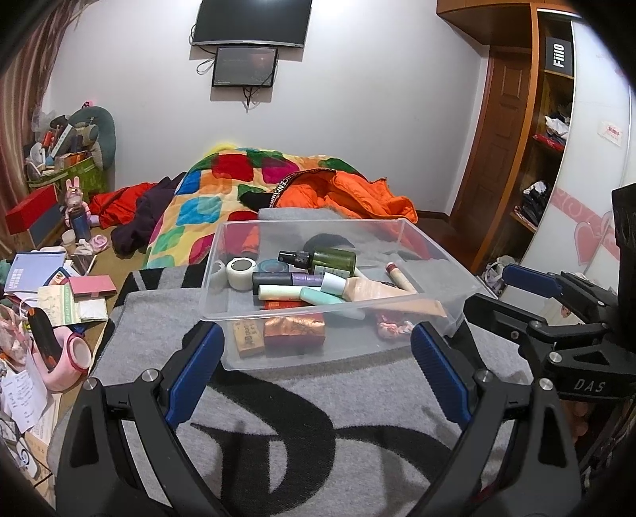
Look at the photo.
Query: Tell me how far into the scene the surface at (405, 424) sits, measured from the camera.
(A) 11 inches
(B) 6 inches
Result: (B)
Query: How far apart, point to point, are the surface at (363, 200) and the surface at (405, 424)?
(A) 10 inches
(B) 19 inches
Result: (B)
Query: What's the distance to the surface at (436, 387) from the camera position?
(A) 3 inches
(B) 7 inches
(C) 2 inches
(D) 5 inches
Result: (A)
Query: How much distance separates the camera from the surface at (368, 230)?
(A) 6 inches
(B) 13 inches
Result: (B)
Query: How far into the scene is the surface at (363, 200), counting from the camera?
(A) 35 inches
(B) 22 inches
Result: (B)
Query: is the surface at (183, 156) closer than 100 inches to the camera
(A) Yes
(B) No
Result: (A)
